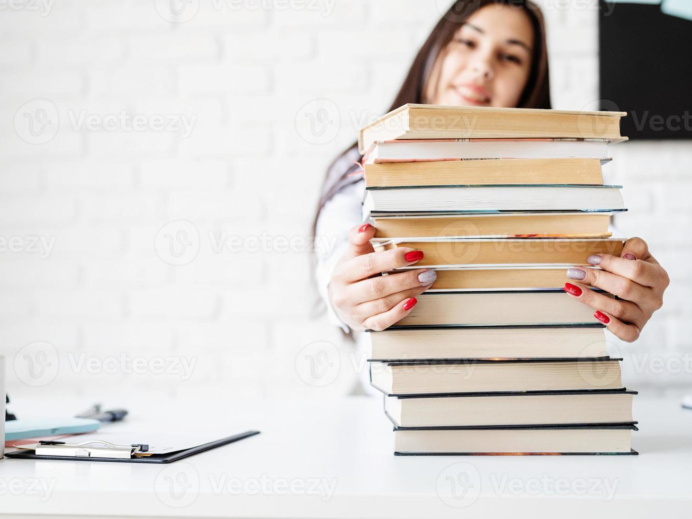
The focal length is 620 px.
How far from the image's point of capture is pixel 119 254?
1.61 meters

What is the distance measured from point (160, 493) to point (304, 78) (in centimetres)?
123

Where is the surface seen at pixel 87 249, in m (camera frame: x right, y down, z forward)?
(-0.68, -0.03, 1.62)

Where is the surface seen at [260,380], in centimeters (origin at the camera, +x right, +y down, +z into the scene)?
(-22, 31, 159)

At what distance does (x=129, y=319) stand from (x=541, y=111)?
130 cm

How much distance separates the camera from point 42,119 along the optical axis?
1.63m

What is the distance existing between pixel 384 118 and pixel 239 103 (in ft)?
3.38

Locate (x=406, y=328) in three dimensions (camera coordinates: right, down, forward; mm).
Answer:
(62, 71, 629)

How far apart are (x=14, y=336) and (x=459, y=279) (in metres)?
1.43

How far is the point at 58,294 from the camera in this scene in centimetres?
164

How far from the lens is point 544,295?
0.63 metres

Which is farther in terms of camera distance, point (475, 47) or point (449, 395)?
point (475, 47)

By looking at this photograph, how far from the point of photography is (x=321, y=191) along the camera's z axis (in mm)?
1563

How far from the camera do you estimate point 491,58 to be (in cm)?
155

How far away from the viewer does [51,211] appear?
163 centimetres

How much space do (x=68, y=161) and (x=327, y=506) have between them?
1.40 metres

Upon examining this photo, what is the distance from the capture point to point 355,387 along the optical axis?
160 cm

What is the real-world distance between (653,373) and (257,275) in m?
1.01

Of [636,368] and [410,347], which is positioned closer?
[410,347]

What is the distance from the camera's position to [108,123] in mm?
1617

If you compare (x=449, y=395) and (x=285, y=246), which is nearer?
(x=449, y=395)
